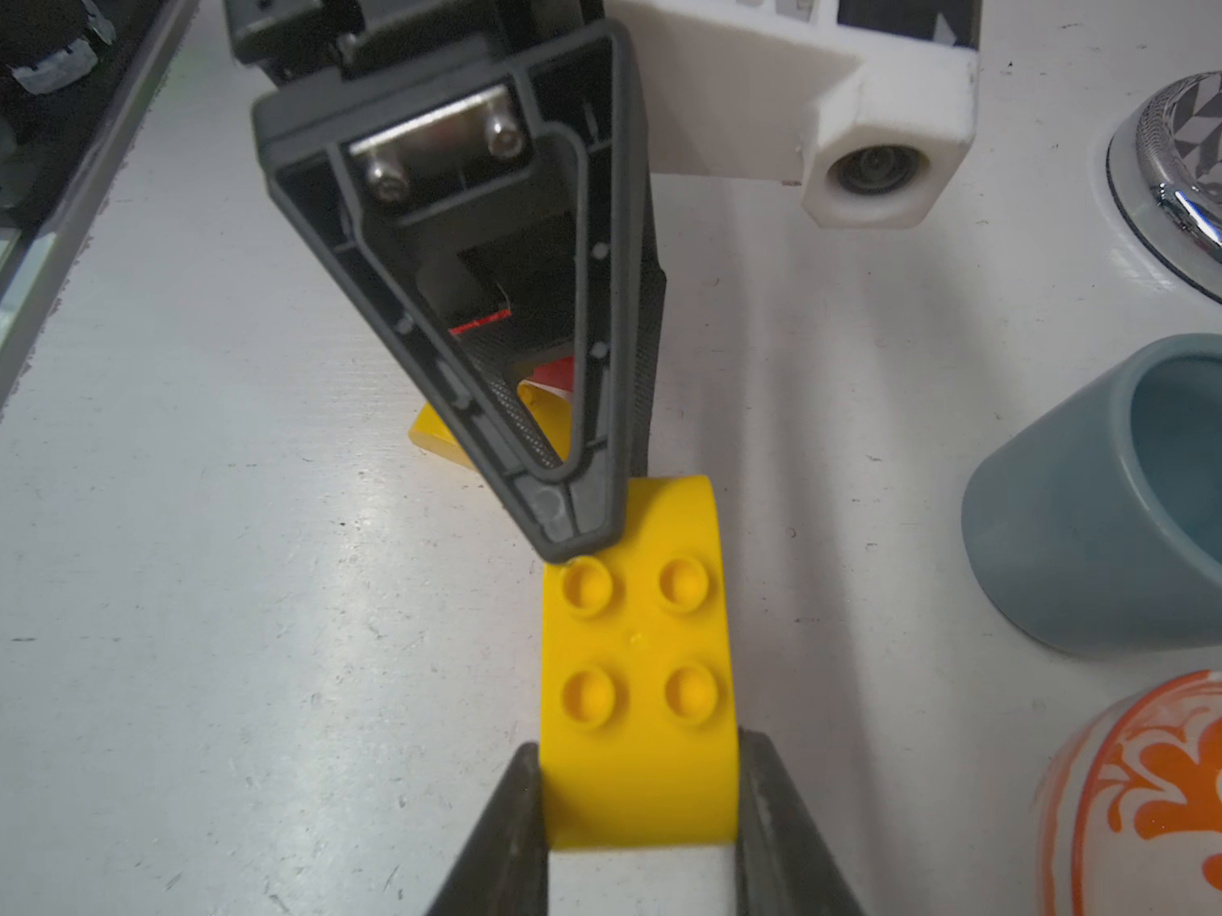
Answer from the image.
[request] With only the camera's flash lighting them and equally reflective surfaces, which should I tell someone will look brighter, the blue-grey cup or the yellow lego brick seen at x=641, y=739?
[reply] The yellow lego brick
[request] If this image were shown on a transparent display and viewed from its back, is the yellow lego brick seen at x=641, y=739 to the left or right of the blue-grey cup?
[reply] Right
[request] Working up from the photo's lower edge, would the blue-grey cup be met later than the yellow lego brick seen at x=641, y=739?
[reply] Yes
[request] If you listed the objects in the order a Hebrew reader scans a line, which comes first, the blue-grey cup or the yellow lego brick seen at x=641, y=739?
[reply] The blue-grey cup
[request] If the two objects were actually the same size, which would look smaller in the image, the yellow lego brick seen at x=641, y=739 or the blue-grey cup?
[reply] The blue-grey cup
